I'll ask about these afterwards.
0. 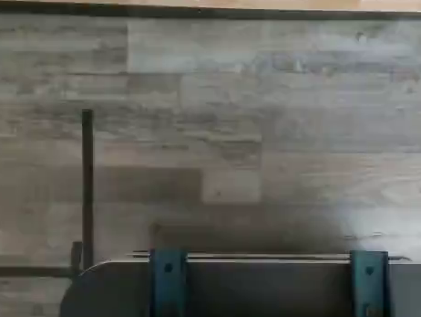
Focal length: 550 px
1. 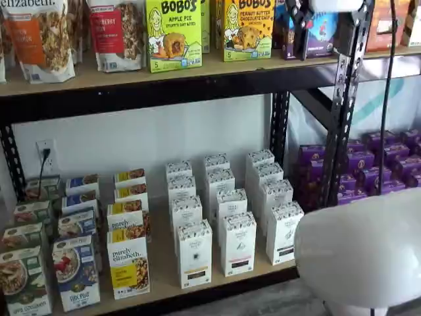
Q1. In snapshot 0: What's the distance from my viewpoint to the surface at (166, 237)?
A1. Approx. 39.0 inches

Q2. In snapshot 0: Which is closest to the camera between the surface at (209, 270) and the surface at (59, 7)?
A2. The surface at (209, 270)

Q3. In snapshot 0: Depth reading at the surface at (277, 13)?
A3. Approx. 38.2 inches

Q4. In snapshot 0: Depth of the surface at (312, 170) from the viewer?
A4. Approx. 38.6 inches

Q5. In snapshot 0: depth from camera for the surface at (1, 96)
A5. Approx. 40.3 inches

